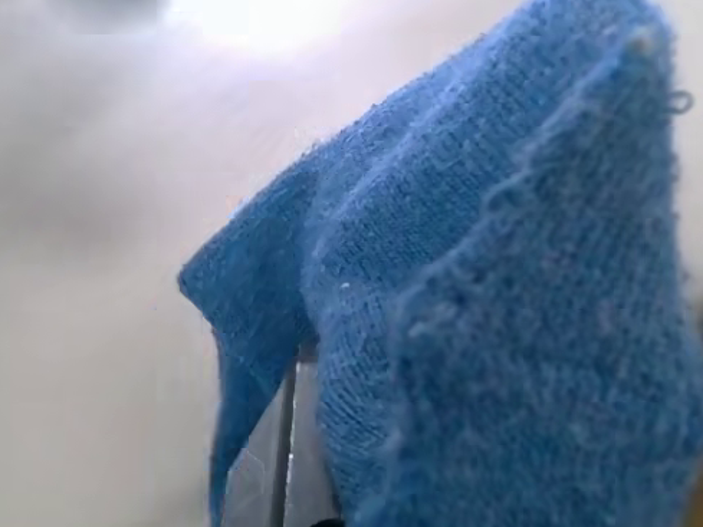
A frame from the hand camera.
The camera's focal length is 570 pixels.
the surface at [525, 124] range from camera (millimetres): 63
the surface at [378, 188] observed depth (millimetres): 71
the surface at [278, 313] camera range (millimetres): 102
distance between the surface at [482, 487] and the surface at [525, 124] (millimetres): 38
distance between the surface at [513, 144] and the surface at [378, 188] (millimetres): 17
